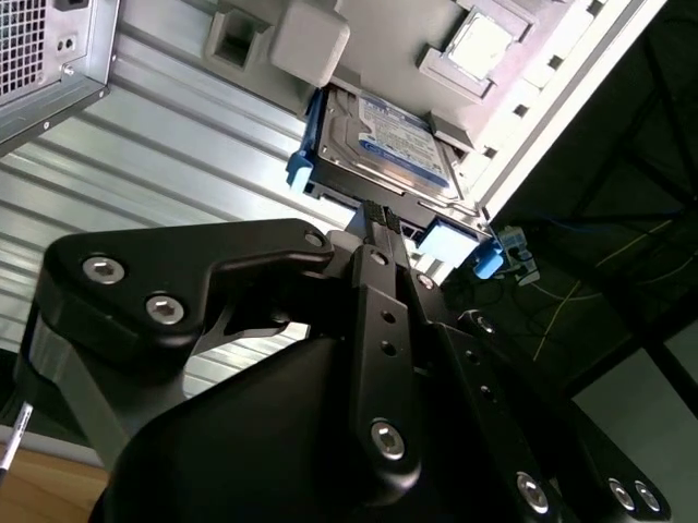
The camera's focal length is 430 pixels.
the surface at [215, 270] range from camera:
87 mm
farther object (the surface at [356, 414] | the surface at [369, 74]):
The surface at [369, 74]
the surface at [129, 193] z-depth:
386 mm
